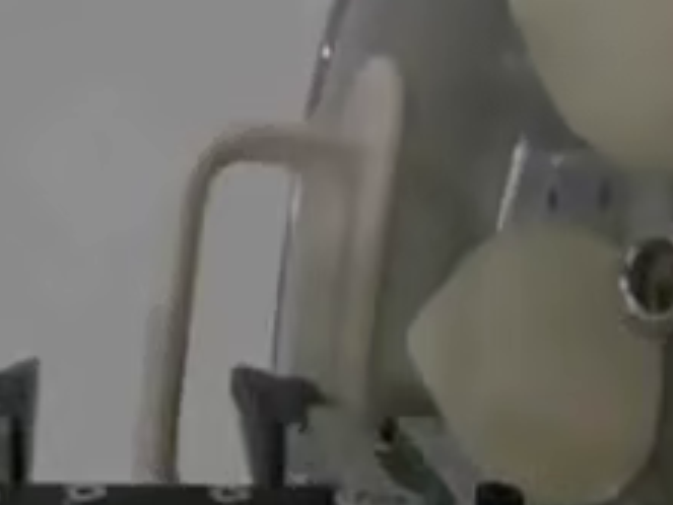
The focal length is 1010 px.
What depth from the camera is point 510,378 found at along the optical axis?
12.02 inches

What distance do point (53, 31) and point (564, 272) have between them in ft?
0.96

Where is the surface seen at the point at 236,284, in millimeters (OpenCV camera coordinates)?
(-51, 16, 512)

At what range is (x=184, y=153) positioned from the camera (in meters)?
0.50

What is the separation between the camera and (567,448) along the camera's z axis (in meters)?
0.31

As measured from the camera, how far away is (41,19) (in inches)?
18.98

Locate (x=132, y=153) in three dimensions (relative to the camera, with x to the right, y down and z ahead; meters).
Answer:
(-0.101, -0.049, 0.497)

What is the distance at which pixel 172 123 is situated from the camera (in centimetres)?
50.2

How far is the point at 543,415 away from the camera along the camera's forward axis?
306mm

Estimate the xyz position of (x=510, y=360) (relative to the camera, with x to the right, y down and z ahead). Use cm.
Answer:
(4.6, 2.9, 30.5)

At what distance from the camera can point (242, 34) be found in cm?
51.2

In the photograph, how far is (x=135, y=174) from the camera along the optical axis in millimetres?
497

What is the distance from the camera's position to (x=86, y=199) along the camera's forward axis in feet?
1.61
